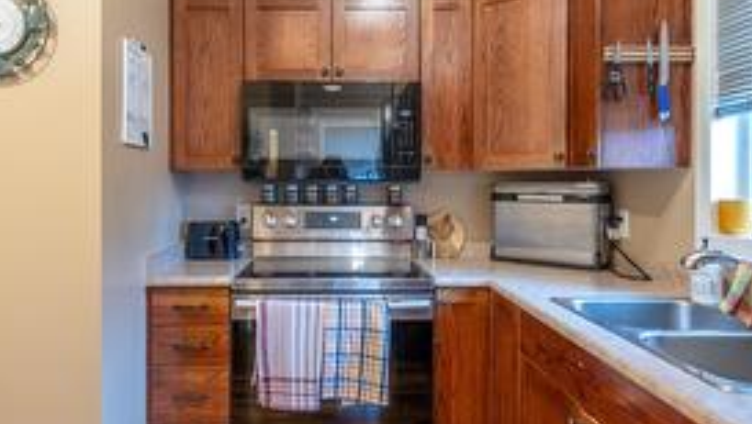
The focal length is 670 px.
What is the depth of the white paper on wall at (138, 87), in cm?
239.3
